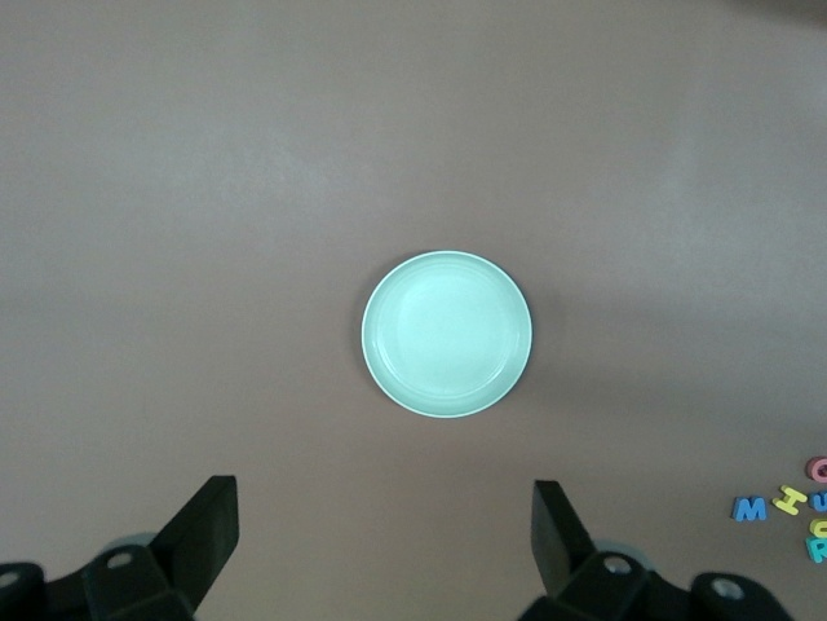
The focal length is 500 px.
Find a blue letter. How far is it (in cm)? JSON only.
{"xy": [747, 510], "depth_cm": 64.8}
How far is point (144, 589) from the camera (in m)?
0.095
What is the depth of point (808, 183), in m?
0.588
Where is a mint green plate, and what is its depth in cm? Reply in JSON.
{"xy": [446, 326], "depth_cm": 60.9}
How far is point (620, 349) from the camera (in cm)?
61.9
